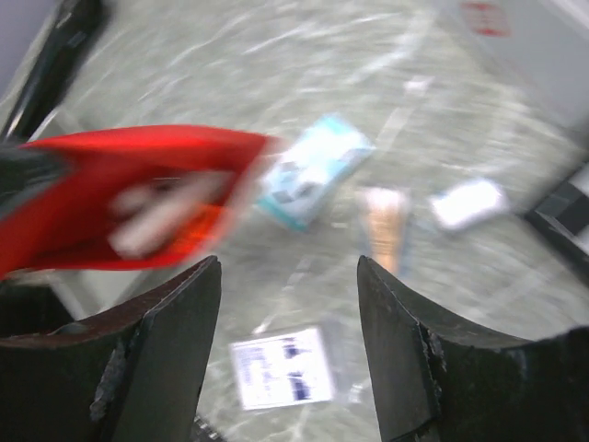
**How much farther away does the spot at (381, 149) sit than the spot at (248, 157)? Answer in inches. Leave out the unit.**
6.2

**Tell me how far it is between the tan strip located at (385, 230) and the spot at (109, 24). Answer in inches. Leave out the unit.**
17.6

**Depth estimate for the spot at (502, 102), please. Answer in inches. Leave out the unit.**
13.5

**Depth estimate for the tan strip located at (385, 230), please. Answer in inches. Leave out the unit.**
14.1

